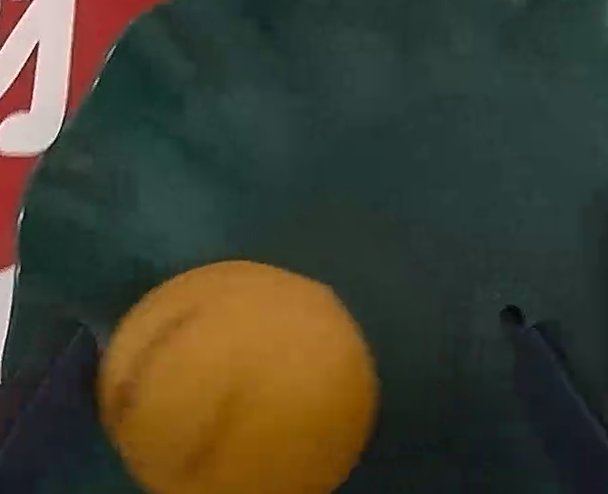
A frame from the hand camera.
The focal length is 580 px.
The photo places the spot at pixel 164,182 at a depth of 133 mm.
The depth of the spot at pixel 18,95 is 151 mm.
The z-distance from the camera to the spot at pixel 431,273 is 145 mm.
The distance from the camera to the spot at pixel 186,337 is 96 mm.
The spot at pixel 187,141 lies at roughly 135 mm from the camera.
